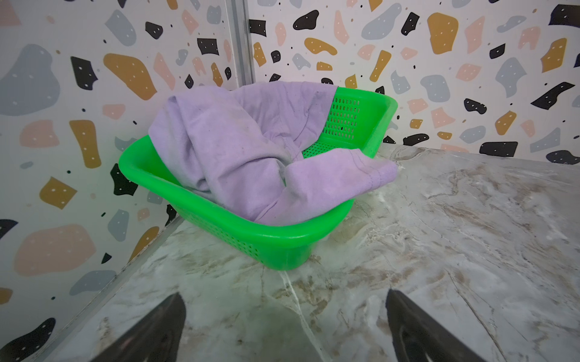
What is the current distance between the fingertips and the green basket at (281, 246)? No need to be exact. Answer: 5cm.
